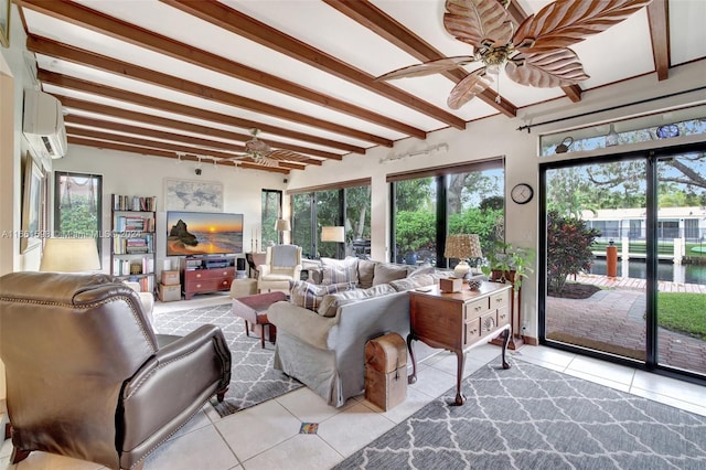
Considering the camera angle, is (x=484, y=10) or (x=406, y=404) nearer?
(x=484, y=10)

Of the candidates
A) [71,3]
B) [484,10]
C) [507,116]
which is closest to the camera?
[484,10]

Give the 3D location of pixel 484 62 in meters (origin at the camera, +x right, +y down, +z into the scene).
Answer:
(0.77, -1.01, 1.81)

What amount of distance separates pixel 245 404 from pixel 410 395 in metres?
1.28

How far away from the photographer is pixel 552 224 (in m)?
3.49

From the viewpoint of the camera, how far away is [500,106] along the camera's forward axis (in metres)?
3.35

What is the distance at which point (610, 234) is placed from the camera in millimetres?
3146

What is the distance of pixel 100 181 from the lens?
5.28 metres

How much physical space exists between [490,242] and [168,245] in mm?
5526

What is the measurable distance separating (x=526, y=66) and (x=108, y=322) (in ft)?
8.50

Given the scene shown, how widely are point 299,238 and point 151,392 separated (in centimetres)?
562

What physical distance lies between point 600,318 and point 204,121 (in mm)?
5204

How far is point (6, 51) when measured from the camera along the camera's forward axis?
5.65 feet

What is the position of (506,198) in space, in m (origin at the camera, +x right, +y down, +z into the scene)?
(1.85, -0.45, 3.70)

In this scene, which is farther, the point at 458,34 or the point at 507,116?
the point at 507,116

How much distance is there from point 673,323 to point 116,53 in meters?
5.35

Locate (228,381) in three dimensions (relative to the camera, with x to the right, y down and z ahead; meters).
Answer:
(-0.89, 1.05, 2.21)

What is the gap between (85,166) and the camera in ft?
16.8

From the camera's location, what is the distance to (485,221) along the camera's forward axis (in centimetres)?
403

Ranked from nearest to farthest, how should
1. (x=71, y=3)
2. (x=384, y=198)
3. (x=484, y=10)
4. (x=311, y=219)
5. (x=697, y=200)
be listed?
1. (x=484, y=10)
2. (x=71, y=3)
3. (x=697, y=200)
4. (x=384, y=198)
5. (x=311, y=219)

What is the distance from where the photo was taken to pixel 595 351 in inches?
125

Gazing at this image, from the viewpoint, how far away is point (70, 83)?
114 inches

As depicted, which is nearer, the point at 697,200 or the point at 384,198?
the point at 697,200
